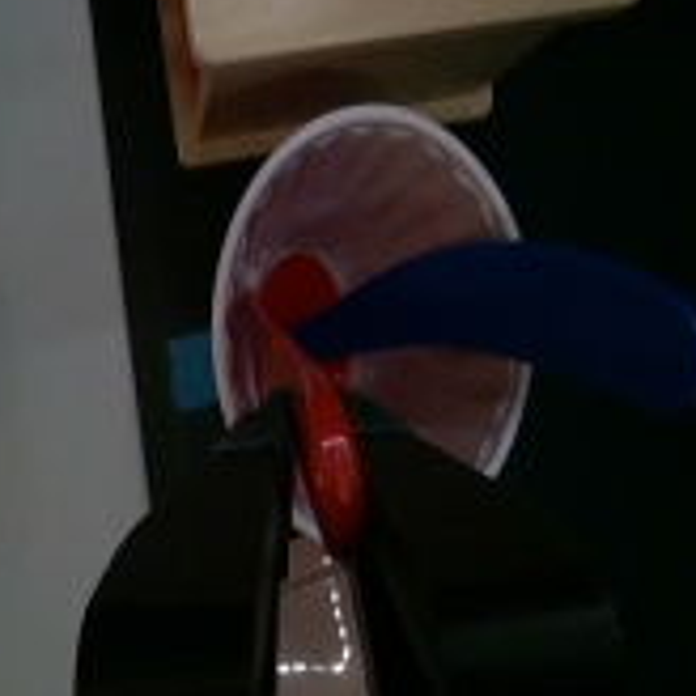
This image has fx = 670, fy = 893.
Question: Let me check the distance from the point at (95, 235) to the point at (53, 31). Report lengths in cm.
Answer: roughly 6.9 centimeters

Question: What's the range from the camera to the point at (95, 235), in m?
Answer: roughly 0.281 meters

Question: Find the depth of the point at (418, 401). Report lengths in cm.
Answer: roughly 25.6 centimeters

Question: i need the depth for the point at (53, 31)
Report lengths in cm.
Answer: roughly 27.7 centimeters

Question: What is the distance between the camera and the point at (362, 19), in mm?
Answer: roughly 200 millimeters

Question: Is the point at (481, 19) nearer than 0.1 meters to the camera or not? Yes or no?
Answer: no

